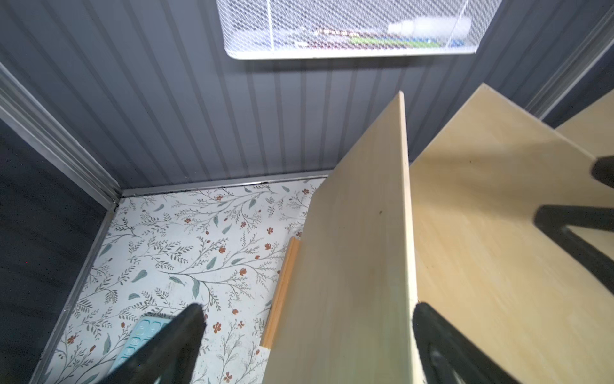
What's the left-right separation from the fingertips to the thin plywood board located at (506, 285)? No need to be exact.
right by 26 centimeters
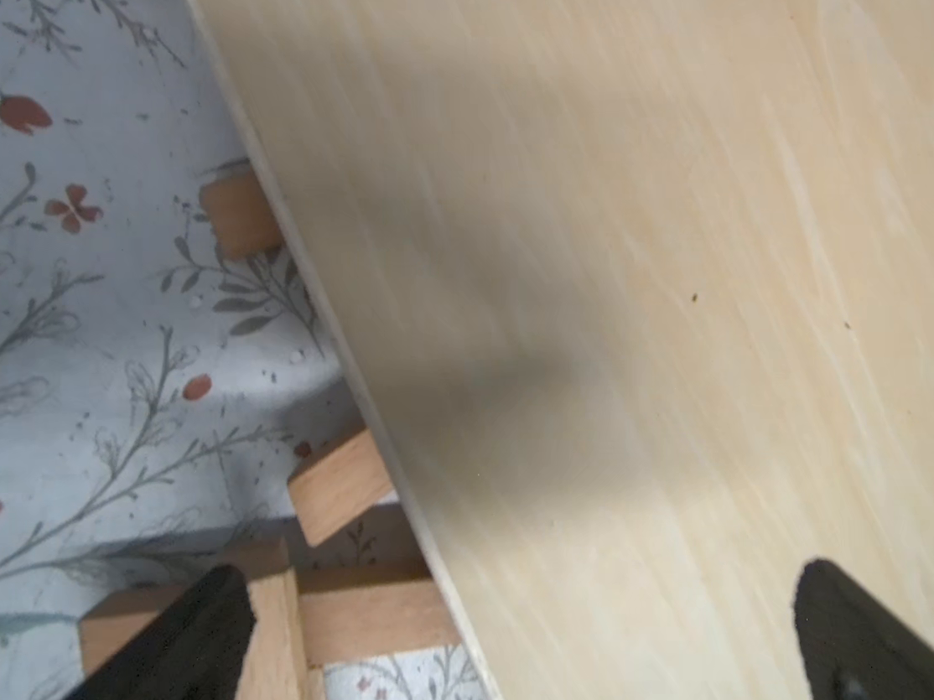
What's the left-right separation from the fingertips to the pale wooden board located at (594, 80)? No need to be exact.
right by 2 centimeters
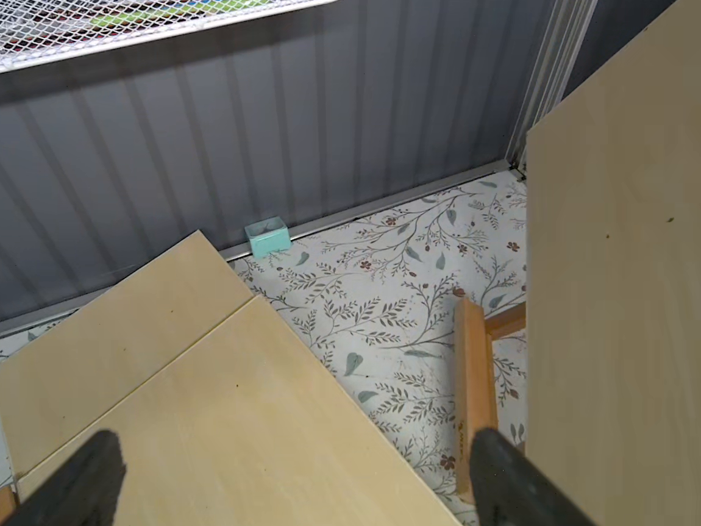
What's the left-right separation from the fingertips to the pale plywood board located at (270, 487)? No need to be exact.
left by 2 centimeters
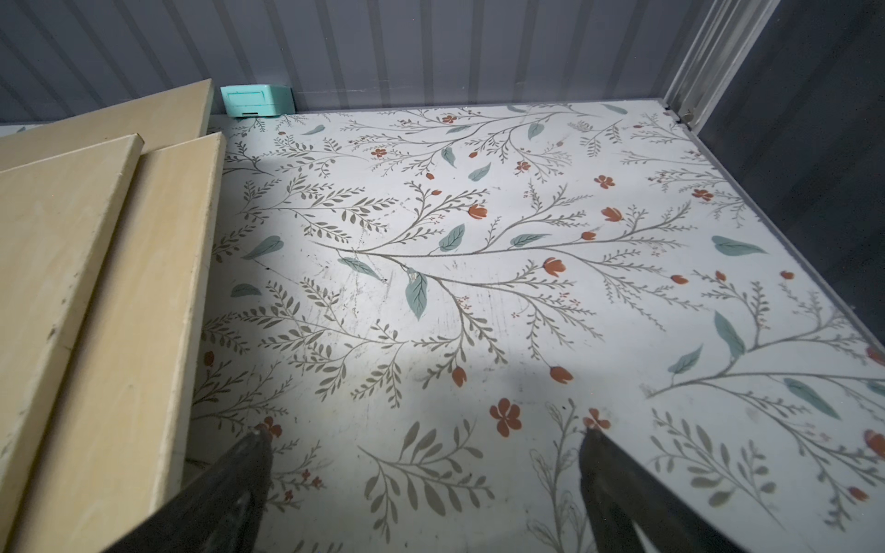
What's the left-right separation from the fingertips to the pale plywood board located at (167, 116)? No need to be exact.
left by 24 centimeters
